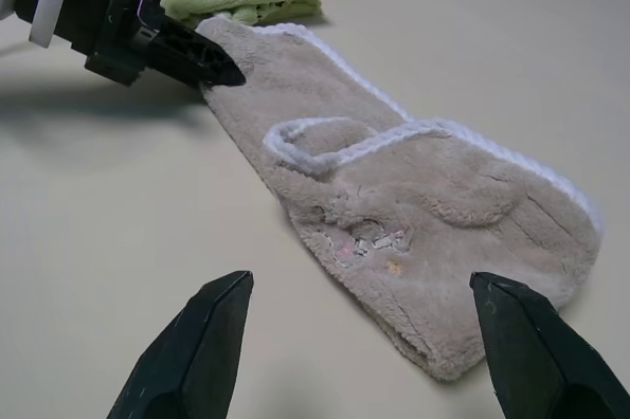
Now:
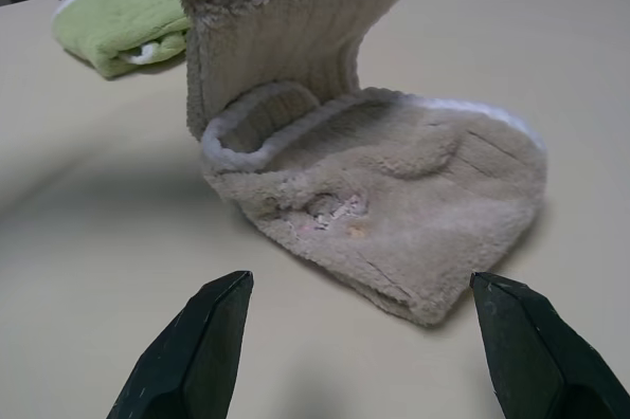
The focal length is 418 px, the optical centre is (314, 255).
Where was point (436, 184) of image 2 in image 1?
[483, 240]
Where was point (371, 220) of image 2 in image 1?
[410, 259]
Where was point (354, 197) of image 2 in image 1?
[400, 232]
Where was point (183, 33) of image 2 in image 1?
[258, 8]
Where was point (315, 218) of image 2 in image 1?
[356, 242]
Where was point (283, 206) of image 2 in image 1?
[328, 220]
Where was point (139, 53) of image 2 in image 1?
[211, 19]
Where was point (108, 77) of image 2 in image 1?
hidden
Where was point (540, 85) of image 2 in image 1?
[604, 155]
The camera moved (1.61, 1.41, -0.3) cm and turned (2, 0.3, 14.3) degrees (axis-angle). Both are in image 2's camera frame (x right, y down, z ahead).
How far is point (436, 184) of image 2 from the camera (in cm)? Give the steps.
Match in image 1: (483, 240)
Lens distortion: small
With the camera's turn undone = (483, 240) rotated by (-2, -0.3, -14.3) degrees = (473, 214)
Disparity in x = 473 - 436 = 37 px
Pixels from centre = 473 - 314 = 159 px
Depth = (focal length * move right - pixels from centre * move ahead) / disparity = (418 * 1.61 - 159 * (-0.3)) / 37 = (672.98 - (-47.7)) / 37 = 720.68 / 37 = 19.5 cm
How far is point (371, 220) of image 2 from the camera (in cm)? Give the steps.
Match in image 1: (410, 259)
Lens distortion: small
With the camera's turn undone = (410, 259) rotated by (-2, -0.3, -14.3) degrees = (408, 250)
Disparity in x = 408 - 371 = 37 px
Pixels from centre = 408 - 314 = 94 px
Depth = (focal length * move right - pixels from centre * move ahead) / disparity = (418 * 1.61 - 94 * (-0.3)) / 37 = (672.98 - (-28.2)) / 37 = 701.18 / 37 = 19.0 cm
